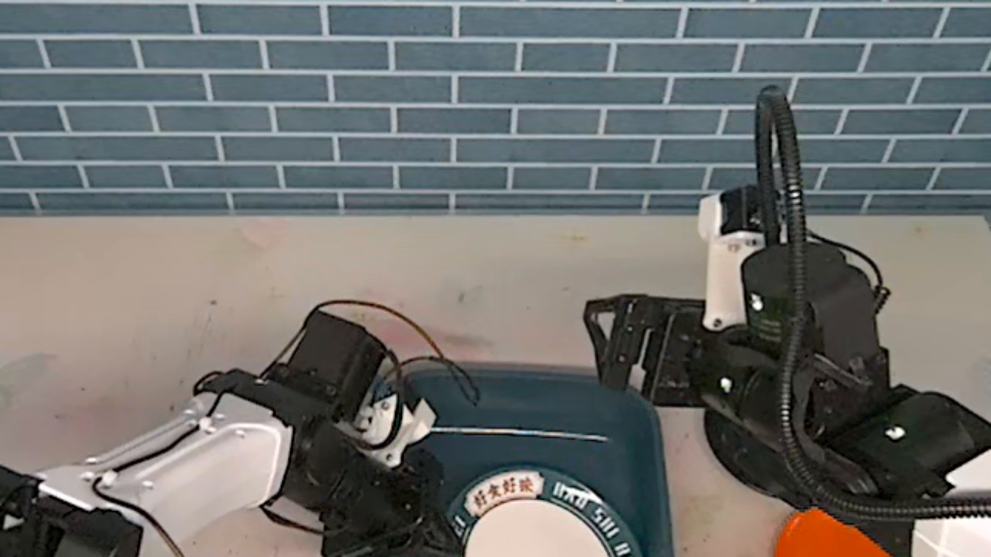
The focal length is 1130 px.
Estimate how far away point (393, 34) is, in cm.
111.5
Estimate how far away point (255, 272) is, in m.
1.222
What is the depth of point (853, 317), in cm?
60.6
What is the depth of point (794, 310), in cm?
59.5
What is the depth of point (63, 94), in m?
1.168
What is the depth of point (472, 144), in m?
1.219
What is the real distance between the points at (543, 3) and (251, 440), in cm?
59.5
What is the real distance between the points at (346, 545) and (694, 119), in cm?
60.5
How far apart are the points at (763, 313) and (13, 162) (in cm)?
90.8
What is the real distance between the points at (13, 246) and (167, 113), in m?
0.235
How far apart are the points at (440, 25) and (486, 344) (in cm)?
31.7
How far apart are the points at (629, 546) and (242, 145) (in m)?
0.597
